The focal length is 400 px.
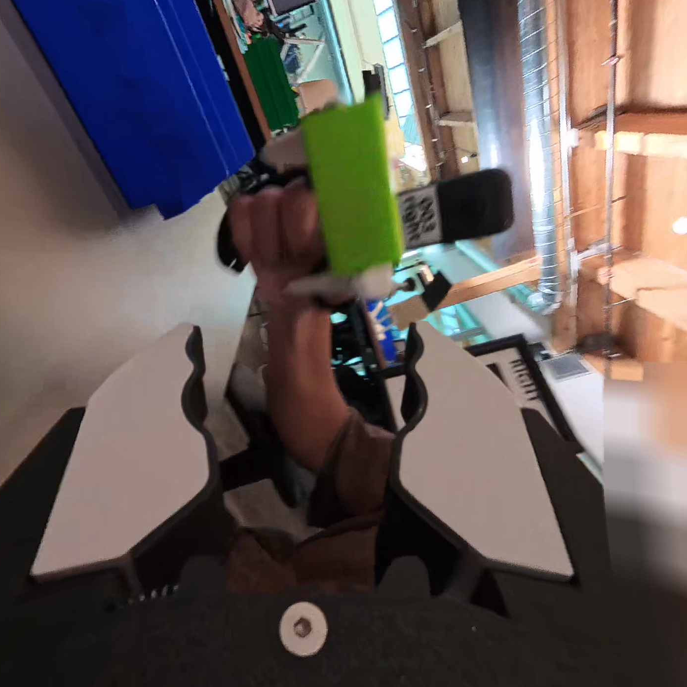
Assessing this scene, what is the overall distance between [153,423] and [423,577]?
0.06 metres

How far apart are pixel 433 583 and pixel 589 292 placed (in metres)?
5.37

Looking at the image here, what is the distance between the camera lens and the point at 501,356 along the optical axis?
32.18 inches

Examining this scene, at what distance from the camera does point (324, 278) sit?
0.705 feet

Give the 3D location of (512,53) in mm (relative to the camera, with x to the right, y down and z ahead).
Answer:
(1458, -2558, 3756)

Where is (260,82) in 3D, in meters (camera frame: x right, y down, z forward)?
(-0.329, -0.995, 1.526)

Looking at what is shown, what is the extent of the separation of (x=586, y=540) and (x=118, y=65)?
0.41 meters

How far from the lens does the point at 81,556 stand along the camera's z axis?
0.06 m

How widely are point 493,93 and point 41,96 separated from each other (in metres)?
4.57

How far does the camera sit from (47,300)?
0.23 metres

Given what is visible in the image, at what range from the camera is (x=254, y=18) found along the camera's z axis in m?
1.79

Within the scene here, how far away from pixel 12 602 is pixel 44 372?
200mm

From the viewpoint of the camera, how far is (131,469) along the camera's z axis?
7.0 cm

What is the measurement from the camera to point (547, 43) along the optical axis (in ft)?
10.57

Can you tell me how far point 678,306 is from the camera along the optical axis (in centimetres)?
337.7

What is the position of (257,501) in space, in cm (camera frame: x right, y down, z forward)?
(-28.8, 51.7, 125.4)

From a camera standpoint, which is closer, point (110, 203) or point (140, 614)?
point (140, 614)

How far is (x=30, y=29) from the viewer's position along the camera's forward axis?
0.29 m

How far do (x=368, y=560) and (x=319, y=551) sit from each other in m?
0.06

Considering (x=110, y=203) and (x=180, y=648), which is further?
(x=110, y=203)
